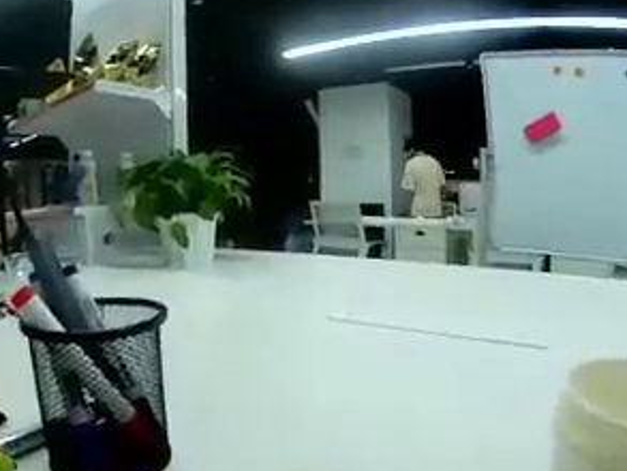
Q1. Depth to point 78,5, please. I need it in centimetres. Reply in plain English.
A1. Point 78,5 has a depth from the camera of 170.2 centimetres.

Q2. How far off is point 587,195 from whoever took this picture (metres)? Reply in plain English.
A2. Looking through the camera, point 587,195 is about 1.124 metres away.

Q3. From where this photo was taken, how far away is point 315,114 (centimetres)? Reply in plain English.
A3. In camera coordinates, point 315,114 has a depth of 653.9 centimetres.

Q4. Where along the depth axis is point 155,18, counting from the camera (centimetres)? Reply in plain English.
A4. Along the camera's viewing axis, point 155,18 is 141.1 centimetres out.

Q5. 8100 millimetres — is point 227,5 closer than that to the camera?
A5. yes

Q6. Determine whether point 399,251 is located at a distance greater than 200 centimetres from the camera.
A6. yes

